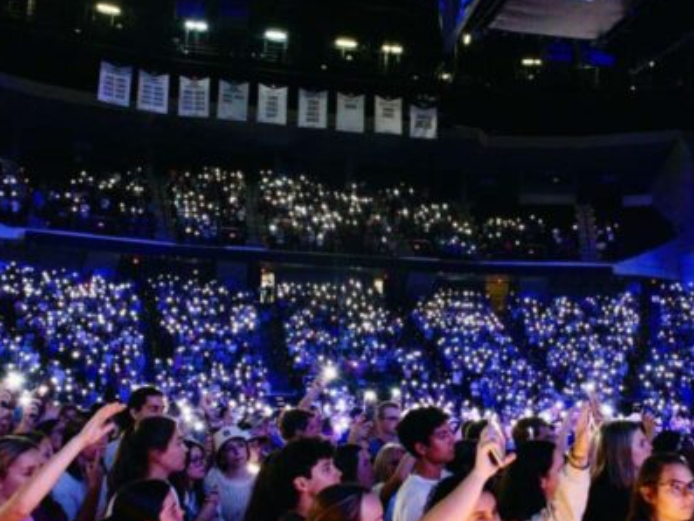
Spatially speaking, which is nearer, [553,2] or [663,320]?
[553,2]

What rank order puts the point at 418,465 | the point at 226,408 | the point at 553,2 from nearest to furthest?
1. the point at 418,465
2. the point at 553,2
3. the point at 226,408

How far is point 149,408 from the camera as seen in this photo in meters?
5.79

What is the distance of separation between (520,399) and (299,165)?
15.1 metres

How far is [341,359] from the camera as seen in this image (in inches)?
860

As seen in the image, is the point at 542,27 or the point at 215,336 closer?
the point at 542,27

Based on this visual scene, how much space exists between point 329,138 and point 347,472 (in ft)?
85.3

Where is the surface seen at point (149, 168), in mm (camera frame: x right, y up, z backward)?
(-7157, 3342, -30611)

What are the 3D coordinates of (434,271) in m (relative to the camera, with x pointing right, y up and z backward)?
(3.22, -0.42, -29.25)

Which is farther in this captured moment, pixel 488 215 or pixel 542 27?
pixel 488 215

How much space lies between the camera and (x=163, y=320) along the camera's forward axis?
2264cm

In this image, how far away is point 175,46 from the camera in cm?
2720

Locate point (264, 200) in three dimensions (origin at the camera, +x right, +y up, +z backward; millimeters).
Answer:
(-2890, 2151, -29570)

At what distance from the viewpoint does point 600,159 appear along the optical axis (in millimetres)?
31971

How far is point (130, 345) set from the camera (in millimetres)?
20166

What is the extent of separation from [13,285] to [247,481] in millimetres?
18359

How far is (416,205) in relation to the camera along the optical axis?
30992 mm

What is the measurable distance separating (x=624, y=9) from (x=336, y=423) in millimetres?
8743

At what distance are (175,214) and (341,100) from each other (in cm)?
693

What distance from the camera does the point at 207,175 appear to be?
30.4 meters

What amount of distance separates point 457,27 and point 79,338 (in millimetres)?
13449

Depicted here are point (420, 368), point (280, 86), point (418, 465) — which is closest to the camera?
point (418, 465)

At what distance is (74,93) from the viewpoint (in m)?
27.2
